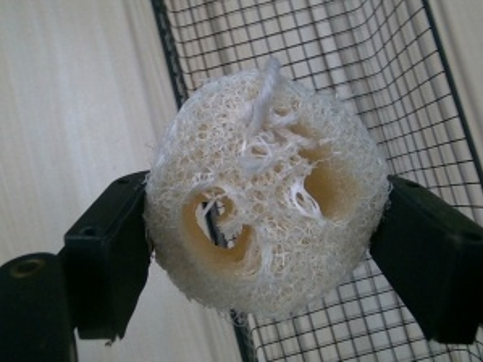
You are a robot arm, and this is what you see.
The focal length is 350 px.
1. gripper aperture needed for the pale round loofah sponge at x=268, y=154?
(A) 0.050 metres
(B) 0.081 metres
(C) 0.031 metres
A
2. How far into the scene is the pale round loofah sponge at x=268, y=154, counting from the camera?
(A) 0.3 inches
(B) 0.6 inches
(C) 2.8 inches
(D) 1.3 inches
C
